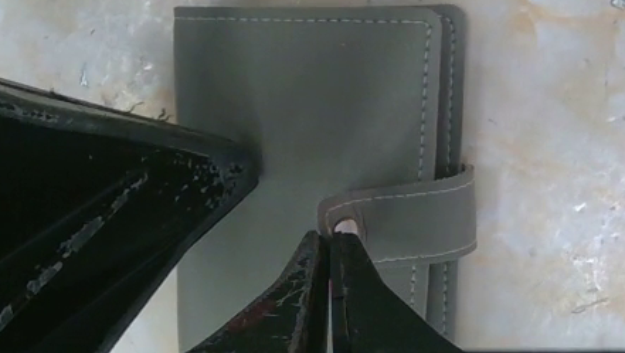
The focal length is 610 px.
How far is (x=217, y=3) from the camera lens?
179mm

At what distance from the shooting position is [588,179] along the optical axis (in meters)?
0.160

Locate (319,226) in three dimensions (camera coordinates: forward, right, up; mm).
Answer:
(166, 2, -13)

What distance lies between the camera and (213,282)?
0.185 m

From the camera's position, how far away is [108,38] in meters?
0.189

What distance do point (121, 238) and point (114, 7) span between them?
0.085 metres

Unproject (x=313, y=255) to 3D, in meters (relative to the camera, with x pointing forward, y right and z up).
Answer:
(0.126, 0.001, -0.016)

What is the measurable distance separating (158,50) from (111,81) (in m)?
0.018

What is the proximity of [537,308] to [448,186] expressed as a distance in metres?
0.047

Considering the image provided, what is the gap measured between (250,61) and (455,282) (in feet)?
0.275

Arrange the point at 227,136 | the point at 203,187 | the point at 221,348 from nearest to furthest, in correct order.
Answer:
the point at 221,348 < the point at 203,187 < the point at 227,136

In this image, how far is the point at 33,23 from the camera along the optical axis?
19.4 centimetres

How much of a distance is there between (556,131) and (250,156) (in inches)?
3.27

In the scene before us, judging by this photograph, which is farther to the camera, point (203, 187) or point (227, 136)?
point (227, 136)

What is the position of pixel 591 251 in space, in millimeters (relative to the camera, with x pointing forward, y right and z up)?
(163, 76, -20)

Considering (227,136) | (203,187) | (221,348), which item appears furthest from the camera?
(227,136)

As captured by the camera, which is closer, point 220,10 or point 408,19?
point 408,19

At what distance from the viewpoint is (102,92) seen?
192mm

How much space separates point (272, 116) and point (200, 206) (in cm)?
3.3

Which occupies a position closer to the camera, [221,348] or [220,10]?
[221,348]

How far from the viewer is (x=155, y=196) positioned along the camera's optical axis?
0.455ft

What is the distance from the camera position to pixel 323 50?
16.0 cm

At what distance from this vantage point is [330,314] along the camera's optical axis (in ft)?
0.361
